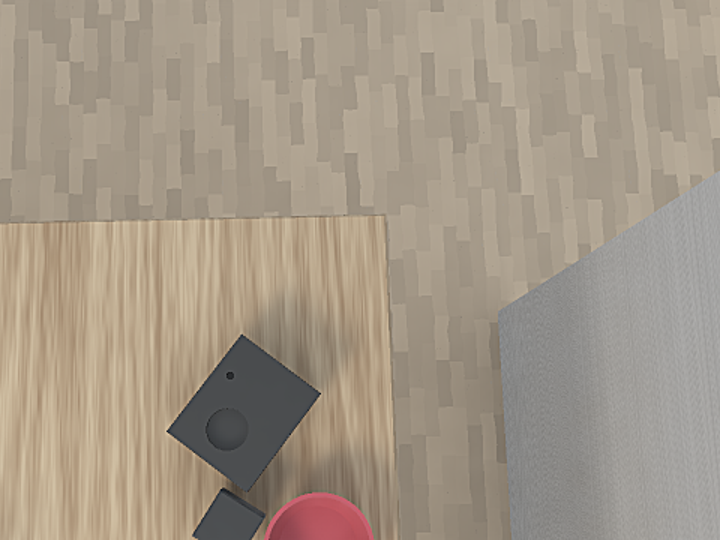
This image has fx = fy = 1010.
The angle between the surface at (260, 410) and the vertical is 90 degrees.
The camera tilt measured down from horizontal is 79 degrees.
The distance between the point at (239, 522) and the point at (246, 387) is 9.0 cm.
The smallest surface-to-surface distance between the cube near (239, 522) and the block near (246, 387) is 0.7 cm.
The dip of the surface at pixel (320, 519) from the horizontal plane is 0 degrees.
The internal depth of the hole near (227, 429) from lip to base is 0.6 cm.
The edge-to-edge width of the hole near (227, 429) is 2.8 cm.
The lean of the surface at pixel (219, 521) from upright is 90 degrees.
